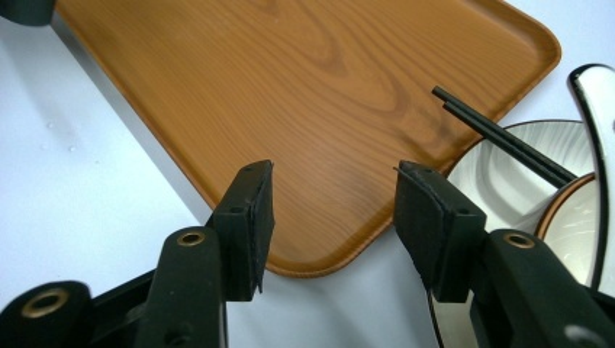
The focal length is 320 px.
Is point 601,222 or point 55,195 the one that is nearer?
point 601,222

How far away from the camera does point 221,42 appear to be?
0.702 ft

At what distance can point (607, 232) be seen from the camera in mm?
94

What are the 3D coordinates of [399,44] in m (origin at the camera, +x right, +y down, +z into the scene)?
(0.067, -0.094, 0.225)

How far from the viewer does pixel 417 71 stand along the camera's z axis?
21.3cm

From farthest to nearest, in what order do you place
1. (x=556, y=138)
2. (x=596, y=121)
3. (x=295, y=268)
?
(x=556, y=138), (x=295, y=268), (x=596, y=121)

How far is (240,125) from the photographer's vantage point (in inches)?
7.22

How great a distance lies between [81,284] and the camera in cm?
5.9

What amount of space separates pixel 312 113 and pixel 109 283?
13.6cm

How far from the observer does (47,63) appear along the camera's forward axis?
0.199m

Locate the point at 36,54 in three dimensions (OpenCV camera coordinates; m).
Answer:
(-0.173, -0.078, 0.201)

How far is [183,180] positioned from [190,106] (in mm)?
48

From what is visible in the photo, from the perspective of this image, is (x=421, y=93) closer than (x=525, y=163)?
No

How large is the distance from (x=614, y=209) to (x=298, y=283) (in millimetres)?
115

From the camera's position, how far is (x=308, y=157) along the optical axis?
17.6cm

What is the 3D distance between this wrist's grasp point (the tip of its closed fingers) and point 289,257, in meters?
0.051

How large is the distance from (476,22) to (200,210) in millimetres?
245

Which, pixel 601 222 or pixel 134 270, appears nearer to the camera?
pixel 601 222

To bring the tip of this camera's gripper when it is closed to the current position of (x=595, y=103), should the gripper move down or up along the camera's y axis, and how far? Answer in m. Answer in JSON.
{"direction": "up", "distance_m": 0.029}

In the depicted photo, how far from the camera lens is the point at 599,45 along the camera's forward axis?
0.244 m

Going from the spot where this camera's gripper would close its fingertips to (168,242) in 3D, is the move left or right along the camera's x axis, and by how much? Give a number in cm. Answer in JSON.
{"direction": "left", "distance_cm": 3.9}

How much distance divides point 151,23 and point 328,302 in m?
0.216

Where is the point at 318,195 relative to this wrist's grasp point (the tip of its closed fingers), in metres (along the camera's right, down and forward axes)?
(-0.003, 0.002, 0.053)

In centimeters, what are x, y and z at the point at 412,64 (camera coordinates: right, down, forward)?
(7.3, -7.6, 21.6)

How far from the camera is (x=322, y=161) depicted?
0.574 feet

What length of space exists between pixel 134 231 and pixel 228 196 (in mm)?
99

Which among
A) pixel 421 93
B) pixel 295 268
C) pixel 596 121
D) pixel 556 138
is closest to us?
pixel 596 121
